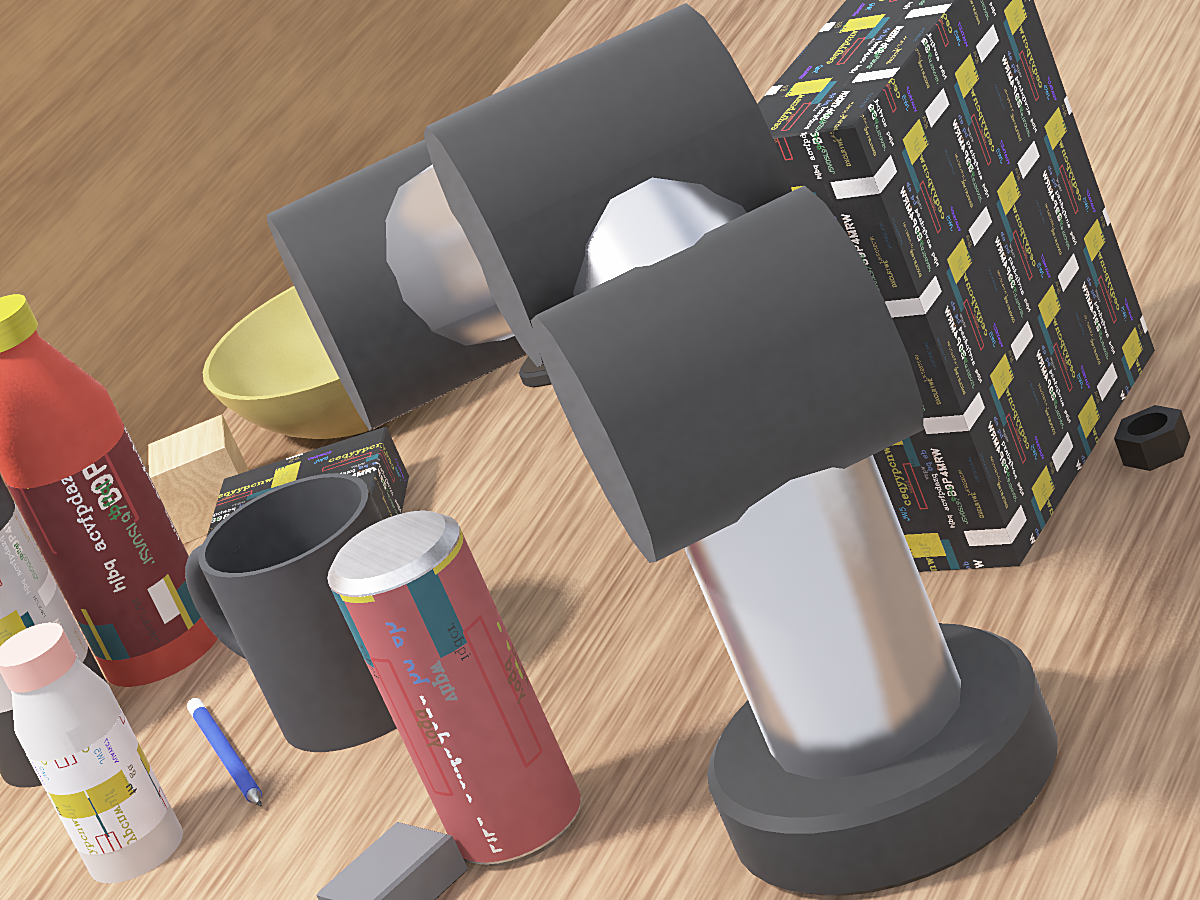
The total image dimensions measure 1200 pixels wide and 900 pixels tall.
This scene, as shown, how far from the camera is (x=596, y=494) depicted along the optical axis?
161.9cm

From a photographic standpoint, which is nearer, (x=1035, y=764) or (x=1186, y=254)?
(x=1035, y=764)

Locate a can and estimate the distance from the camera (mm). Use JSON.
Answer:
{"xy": [455, 687], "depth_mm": 1333}

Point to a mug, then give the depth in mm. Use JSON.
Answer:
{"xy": [293, 608], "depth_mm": 1469}

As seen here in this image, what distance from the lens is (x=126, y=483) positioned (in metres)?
1.590

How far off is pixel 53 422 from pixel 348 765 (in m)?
0.212

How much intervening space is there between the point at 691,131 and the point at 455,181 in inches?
3.42

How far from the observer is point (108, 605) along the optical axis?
1.603m

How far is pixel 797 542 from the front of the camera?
122.8 centimetres

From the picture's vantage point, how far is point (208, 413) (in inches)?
90.83

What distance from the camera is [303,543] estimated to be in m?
1.539

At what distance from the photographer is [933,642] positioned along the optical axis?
1271 mm

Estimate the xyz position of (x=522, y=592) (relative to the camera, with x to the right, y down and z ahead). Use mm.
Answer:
(-34, 62, 1563)

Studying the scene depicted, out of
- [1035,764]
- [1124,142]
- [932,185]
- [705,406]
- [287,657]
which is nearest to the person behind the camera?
[705,406]

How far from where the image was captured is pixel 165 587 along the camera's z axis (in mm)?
1609

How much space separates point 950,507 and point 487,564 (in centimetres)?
26.0

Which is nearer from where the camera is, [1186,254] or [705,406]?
[705,406]

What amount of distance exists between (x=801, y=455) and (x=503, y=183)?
0.141 m

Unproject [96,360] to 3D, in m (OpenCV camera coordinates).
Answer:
(-0.310, -0.055, 2.214)
